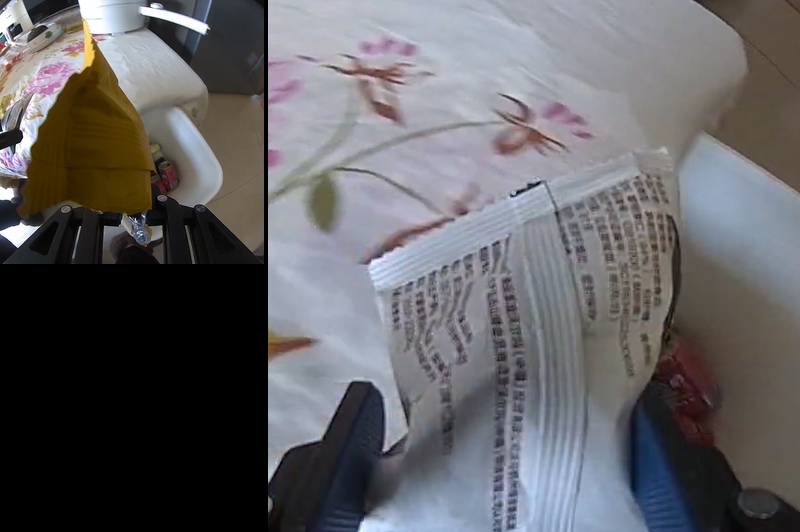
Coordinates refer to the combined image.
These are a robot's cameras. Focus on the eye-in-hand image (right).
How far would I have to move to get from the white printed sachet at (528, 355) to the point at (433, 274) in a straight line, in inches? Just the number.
1.0
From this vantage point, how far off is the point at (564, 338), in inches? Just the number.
4.4
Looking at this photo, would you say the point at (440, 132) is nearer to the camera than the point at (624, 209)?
No
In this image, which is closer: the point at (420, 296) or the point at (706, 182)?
point at (420, 296)
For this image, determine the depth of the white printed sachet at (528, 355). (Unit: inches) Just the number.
4.4
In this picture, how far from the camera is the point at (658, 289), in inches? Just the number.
4.6
